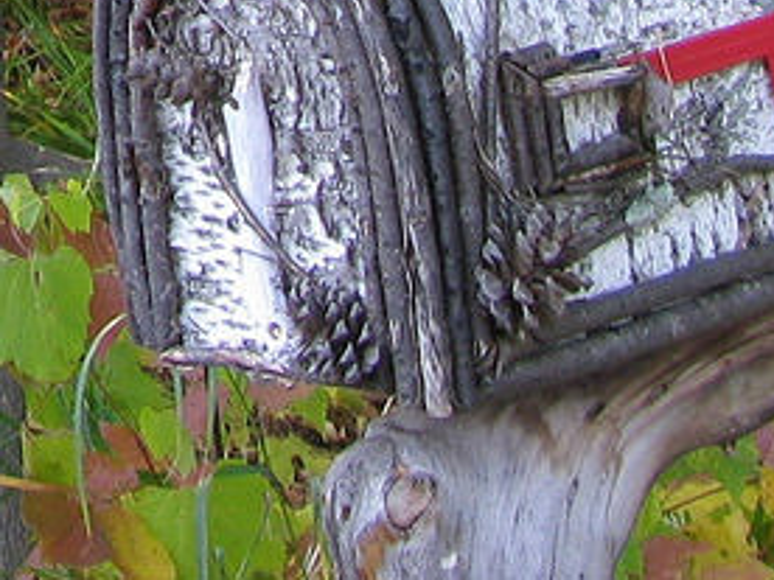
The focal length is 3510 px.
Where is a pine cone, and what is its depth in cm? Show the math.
Pixel: (525, 278)
Endpoints: (494, 348), (542, 214)
Size in the image = √((542 - 494)² + (348 - 214)²) = 142 px
Real size ≈ 6.4 cm
Depth = focal length · real size / size in the image = 3510 · 6.4 / 142 = 158.2 cm
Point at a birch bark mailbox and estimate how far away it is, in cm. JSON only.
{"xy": [629, 35], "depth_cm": 161.9}
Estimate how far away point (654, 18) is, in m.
1.629
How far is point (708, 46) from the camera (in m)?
1.642
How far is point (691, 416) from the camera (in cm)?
175.6
